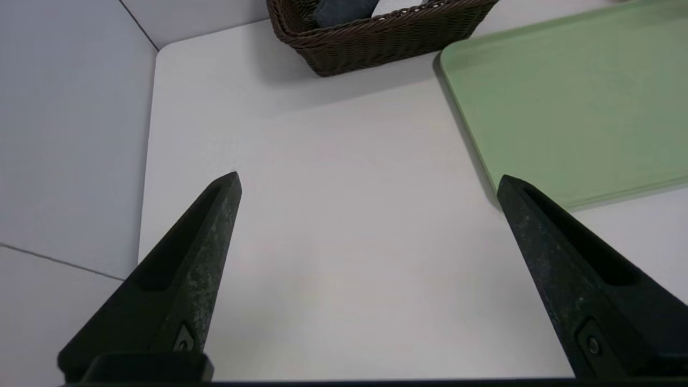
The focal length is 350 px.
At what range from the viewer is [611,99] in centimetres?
41.6

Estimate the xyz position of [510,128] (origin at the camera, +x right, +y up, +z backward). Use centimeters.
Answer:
(20.3, 8.2, -41.9)

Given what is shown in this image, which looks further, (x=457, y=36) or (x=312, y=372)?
(x=457, y=36)

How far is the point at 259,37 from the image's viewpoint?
559 millimetres

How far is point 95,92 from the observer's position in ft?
1.359

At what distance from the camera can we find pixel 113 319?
6.7 centimetres

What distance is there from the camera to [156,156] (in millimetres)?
481

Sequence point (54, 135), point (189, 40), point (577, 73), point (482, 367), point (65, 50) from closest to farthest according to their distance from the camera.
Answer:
1. point (482, 367)
2. point (54, 135)
3. point (65, 50)
4. point (577, 73)
5. point (189, 40)

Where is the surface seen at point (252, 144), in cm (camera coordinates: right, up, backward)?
(-12.2, 6.8, -46.6)

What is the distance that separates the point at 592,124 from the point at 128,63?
0.619 meters

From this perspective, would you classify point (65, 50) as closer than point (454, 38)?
Yes

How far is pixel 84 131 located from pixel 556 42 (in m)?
0.600

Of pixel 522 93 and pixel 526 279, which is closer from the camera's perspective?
pixel 526 279

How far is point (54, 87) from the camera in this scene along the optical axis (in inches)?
13.96

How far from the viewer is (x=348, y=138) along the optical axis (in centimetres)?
45.0

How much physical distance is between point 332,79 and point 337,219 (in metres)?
0.216

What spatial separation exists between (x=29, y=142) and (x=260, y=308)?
267mm

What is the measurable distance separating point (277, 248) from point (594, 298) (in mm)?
348

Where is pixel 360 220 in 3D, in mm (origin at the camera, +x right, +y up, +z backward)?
(20, -28, -397)

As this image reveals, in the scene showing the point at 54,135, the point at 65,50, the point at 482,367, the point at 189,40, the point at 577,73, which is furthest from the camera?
the point at 189,40

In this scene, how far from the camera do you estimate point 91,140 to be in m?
0.389

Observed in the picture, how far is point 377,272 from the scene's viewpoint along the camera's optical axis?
1.210 ft

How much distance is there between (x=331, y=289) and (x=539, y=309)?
0.673 feet
